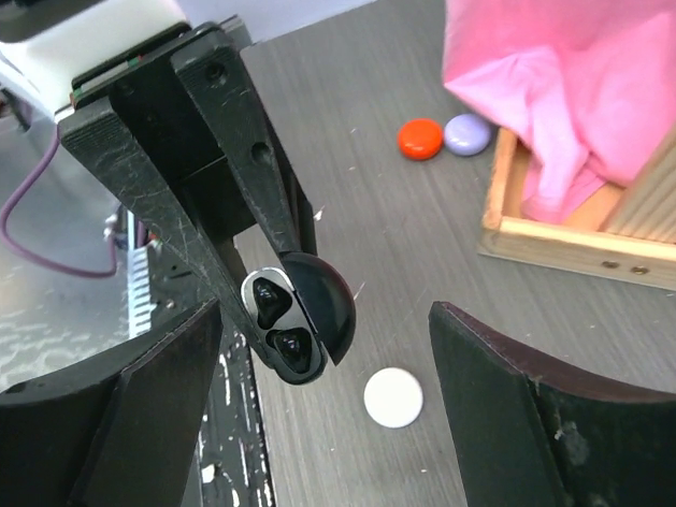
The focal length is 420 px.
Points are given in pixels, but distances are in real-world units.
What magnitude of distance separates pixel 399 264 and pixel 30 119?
625mm

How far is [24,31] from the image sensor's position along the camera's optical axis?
13.5cm

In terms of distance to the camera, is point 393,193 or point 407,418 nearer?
point 407,418

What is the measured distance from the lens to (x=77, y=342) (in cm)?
45.5

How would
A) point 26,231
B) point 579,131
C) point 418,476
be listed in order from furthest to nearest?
point 26,231 → point 579,131 → point 418,476

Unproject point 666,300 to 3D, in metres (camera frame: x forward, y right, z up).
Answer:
(0.361, 0.280, -0.040)

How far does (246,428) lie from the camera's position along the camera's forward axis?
38.1cm

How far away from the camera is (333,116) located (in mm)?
525

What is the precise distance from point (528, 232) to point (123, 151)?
313 mm

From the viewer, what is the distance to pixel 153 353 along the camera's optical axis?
94 mm

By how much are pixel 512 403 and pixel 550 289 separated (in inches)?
13.40

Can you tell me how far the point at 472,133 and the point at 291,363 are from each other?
1.216ft

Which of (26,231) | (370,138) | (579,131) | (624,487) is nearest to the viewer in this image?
(624,487)

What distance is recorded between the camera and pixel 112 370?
0.271ft

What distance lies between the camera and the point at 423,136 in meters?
0.458

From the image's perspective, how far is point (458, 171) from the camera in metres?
0.456

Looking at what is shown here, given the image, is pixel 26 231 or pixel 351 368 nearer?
pixel 351 368

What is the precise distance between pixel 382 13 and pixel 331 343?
0.577 meters

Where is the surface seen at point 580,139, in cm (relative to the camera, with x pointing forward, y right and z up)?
(40.0, 22.9, 10.8)

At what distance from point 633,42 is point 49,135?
72.9 cm

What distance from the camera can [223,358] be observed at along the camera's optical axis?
0.415 m

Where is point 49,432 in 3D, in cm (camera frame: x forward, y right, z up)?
(5.9, -4.1, -2.6)

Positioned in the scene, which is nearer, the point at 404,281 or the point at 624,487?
the point at 624,487
